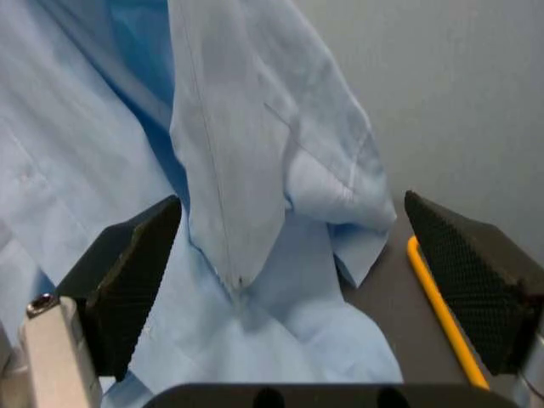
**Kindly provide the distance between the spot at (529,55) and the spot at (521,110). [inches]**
That's roughly 1.8 inches.

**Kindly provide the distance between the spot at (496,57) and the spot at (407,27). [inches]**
That's roughly 4.2 inches.

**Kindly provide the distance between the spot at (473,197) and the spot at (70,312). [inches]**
That's roughly 18.1 inches.

